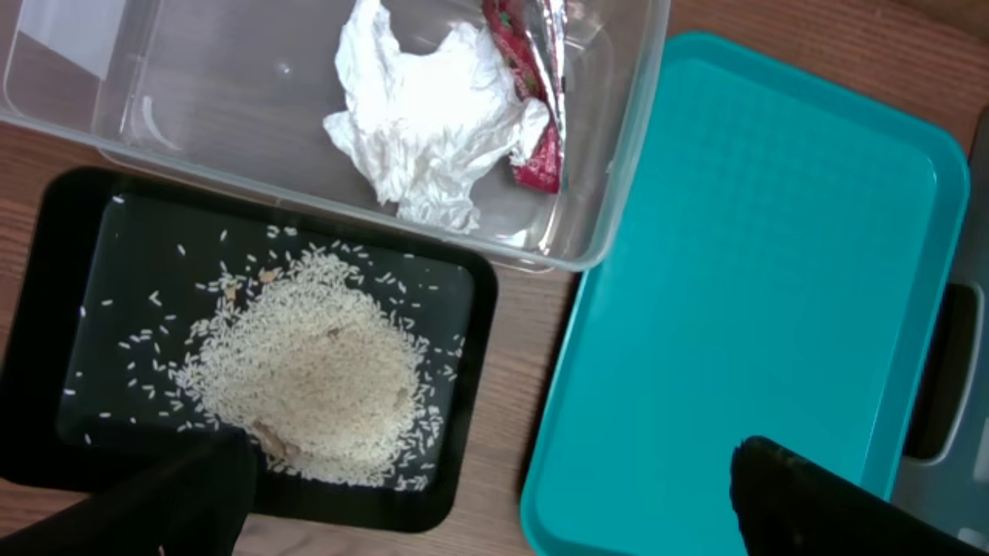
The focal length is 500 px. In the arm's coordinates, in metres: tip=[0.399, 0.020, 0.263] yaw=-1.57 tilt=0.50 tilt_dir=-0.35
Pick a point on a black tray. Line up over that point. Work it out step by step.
Black tray: at (104, 249)
Going straight down, the gripper lands at: (426, 329)
Gap right in the picture ≈ -0.208 m
Gap up in the picture ≈ 0.053 m
Picture right, in the arm's axes = (cos(yaw), sin(yaw)) = (cos(-1.57), sin(-1.57)) = (0.001, -1.000)
Picture up, in the arm's axes = (-sin(yaw), cos(yaw)) = (1.000, 0.001)
Move = gap right × picture right + gap up × picture up = -0.208 × (0.001, -1.000) + 0.053 × (1.000, 0.001) = (0.053, 0.208) m
New position = tip + move = (0.399, 0.020) + (0.053, 0.208) = (0.452, 0.228) m
Length of the move = √(0.053² + 0.208²) = 0.215 m
Lined up to begin with (within 0.02 m)? 0.215 ≥ 0.02, so no
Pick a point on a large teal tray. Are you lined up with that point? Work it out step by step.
Large teal tray: at (761, 295)
Going straight down, the gripper lands at: (426, 329)
Gap right in the picture ≈ 0.267 m
Gap up in the picture ≈ 0.026 m
Picture right, in the arm's axes = (cos(yaw), sin(yaw)) = (cos(-1.57), sin(-1.57)) = (0.001, -1.000)
Picture up, in the arm's axes = (-sin(yaw), cos(yaw)) = (1.000, 0.001)
Move = gap right × picture right + gap up × picture up = 0.267 × (0.001, -1.000) + 0.026 × (1.000, 0.001) = (0.026, -0.267) m
New position = tip + move = (0.399, 0.020) + (0.026, -0.267) = (0.425, -0.247) m
Length of the move = √(0.026² + (-0.267)²) = 0.268 m
Lined up (within 0.02 m)? 0.268 ≥ 0.02, so no
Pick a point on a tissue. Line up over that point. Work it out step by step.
Tissue: at (438, 118)
Going straight down, the gripper lands at: (426, 329)
Gap right in the picture ≈ 0.005 m
Gap up in the picture ≈ 0.141 m
Picture right, in the arm's axes = (cos(yaw), sin(yaw)) = (cos(-1.57), sin(-1.57)) = (0.001, -1.000)
Picture up, in the arm's axes = (-sin(yaw), cos(yaw)) = (1.000, 0.001)
Move = gap right × picture right + gap up × picture up = 0.005 × (0.001, -1.000) + 0.141 × (1.000, 0.001) = (0.141, -0.005) m
New position = tip + move = (0.399, 0.020) + (0.141, -0.005) = (0.540, 0.015) m
Length of the move = √(0.141² + (-0.005)²) = 0.141 m
Lined up to begin with (within 0.02 m)? 0.141 ≥ 0.02, so no
